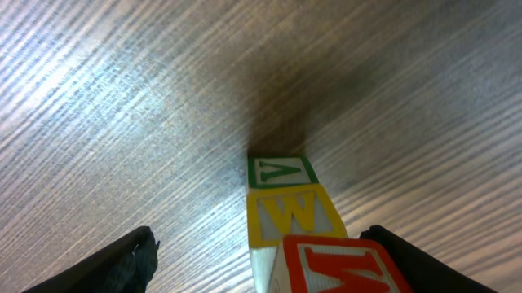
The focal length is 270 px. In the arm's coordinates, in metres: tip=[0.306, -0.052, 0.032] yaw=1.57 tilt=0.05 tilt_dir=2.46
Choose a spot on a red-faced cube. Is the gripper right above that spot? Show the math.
Red-faced cube: pixel (327, 264)
Going straight down, the gripper lands at: (258, 240)
Error right in the picture ≈ 0.017 m
Error up in the picture ≈ 0.016 m (as if seen from straight overhead; perspective puts the point's pixel below the landing spot)
Picture right, in the arm's axes = (cos(yaw), sin(yaw)) = (cos(1.57), sin(1.57)) = (0.001, 1.000)
Picture up, in the arm's axes = (-sin(yaw), cos(yaw)) = (-1.000, 0.001)
Move = error right * picture right + error up * picture up = 0.017 * (0.001, 1.000) + 0.016 * (-1.000, 0.001) = (-0.016, 0.017) m
Target = tip + move = (0.306, -0.052) + (-0.016, 0.017) = (0.290, -0.035) m
Distance to move = sqrt((-0.016)^2 + 0.017^2) = 0.023 m
Lined up (within 0.02 m)? 0.023 >= 0.02, so no
